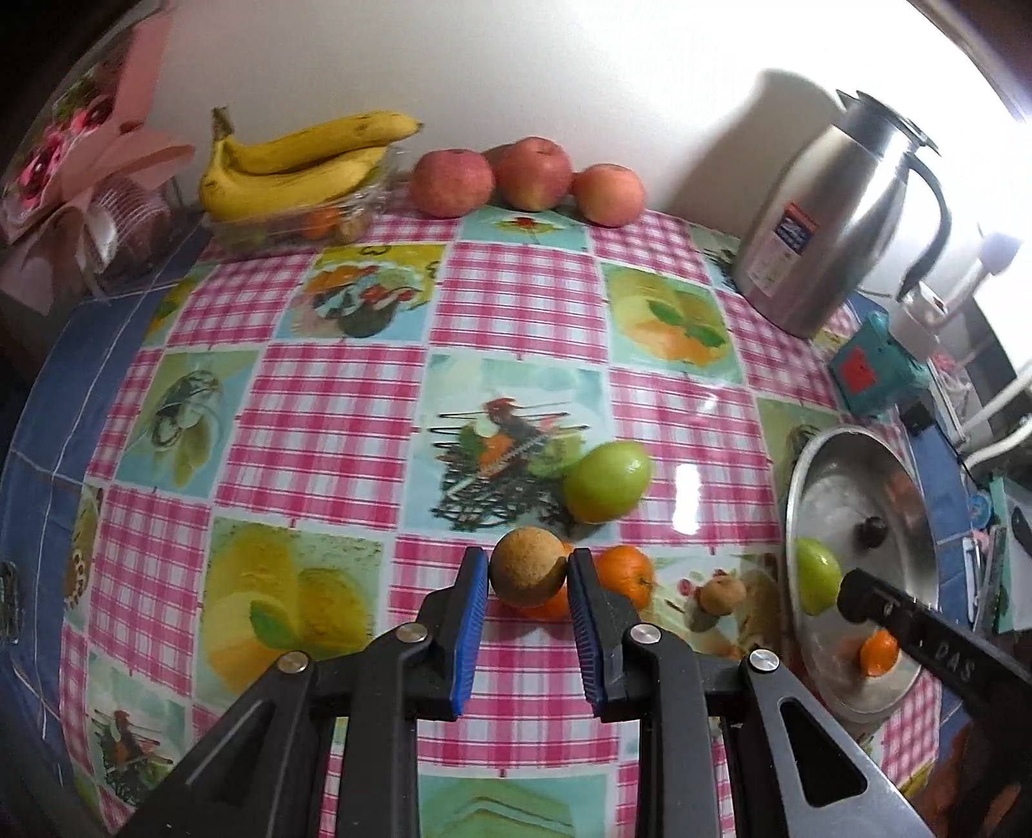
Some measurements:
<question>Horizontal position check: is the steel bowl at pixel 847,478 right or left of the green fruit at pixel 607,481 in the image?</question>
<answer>right</answer>
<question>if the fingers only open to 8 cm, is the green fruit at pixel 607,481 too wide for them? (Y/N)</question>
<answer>N</answer>
